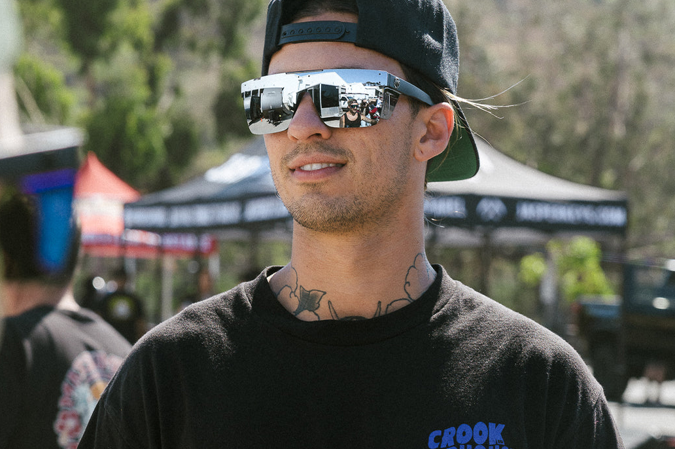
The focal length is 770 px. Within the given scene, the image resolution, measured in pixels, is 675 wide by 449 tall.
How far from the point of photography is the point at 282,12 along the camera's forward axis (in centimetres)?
179

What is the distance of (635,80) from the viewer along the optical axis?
112 ft

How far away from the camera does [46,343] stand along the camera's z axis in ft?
9.16

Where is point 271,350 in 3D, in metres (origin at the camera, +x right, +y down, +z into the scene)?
(-0.14, 0.27, 1.66)

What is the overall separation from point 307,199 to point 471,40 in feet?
119

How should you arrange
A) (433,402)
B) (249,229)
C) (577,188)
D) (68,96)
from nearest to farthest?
(433,402)
(577,188)
(249,229)
(68,96)

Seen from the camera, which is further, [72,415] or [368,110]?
[72,415]

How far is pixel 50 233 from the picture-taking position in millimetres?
782

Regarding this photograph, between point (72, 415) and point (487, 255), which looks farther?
point (487, 255)

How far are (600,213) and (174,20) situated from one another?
22.7 meters

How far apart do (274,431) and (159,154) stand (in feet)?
70.8

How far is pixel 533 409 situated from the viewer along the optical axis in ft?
5.56

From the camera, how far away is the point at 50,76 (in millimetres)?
9516

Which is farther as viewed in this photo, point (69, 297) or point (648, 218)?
point (648, 218)

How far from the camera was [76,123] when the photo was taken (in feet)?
70.0

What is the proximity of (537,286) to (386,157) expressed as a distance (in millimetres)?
28252

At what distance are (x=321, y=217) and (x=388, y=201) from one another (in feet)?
0.58

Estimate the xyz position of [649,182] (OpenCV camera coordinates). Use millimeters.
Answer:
(13944, -1855, 34280)

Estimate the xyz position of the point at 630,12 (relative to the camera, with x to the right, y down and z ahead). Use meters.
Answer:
(13.08, -9.46, 34.28)

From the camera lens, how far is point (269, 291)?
5.85 ft

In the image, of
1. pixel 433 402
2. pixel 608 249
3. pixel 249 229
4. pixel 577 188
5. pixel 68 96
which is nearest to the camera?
pixel 433 402

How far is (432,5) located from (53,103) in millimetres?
11923

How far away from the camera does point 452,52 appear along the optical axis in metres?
1.97
